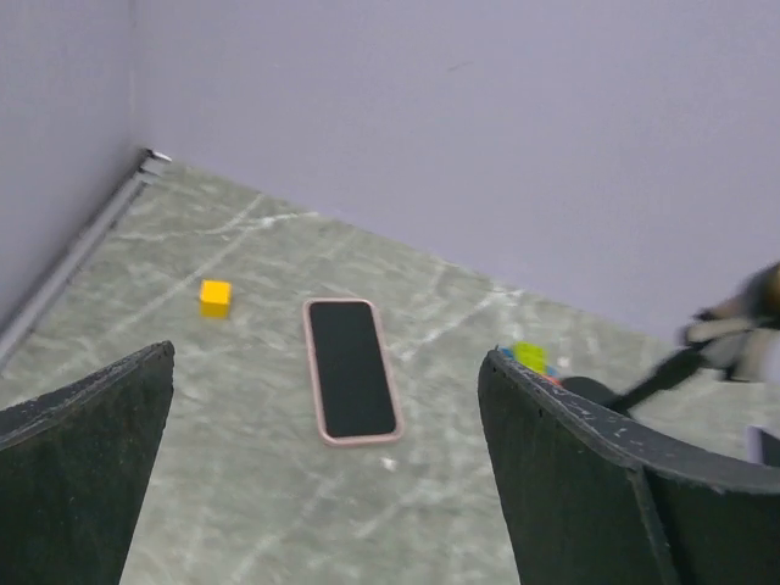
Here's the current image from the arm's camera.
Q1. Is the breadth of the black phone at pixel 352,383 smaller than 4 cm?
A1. No

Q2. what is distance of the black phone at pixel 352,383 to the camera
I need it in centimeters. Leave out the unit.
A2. 49.1

